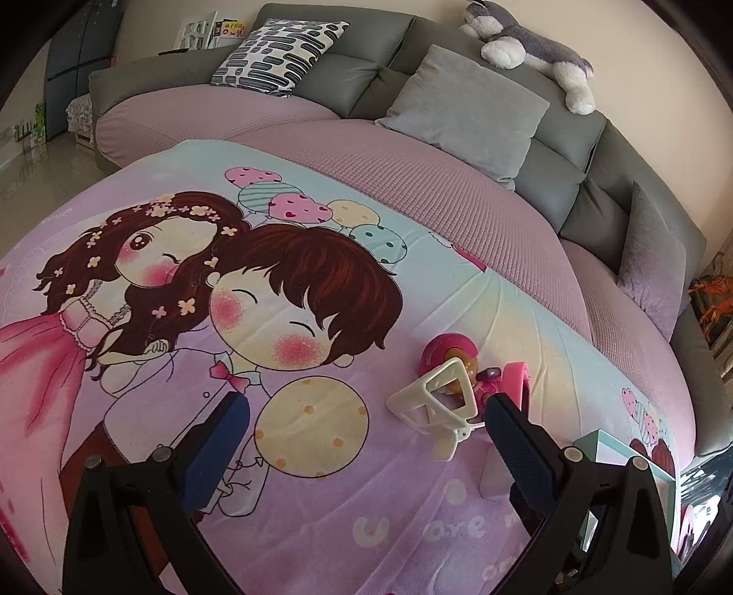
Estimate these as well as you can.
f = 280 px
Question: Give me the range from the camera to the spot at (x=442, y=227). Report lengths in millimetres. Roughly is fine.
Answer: around 363 millimetres

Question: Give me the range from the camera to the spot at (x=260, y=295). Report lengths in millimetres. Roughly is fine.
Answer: around 185 millimetres

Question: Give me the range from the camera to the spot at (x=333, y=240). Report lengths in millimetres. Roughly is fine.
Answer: around 243 millimetres

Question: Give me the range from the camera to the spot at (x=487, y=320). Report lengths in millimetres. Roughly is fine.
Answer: around 248 millimetres

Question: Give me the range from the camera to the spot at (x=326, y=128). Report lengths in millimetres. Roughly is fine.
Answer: around 498 millimetres

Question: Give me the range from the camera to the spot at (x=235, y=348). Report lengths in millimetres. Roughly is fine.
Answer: around 160 millimetres

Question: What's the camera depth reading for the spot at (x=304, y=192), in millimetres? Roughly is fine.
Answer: around 285 millimetres

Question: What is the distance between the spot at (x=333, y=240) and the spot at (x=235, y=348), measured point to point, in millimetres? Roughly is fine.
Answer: around 131 millimetres

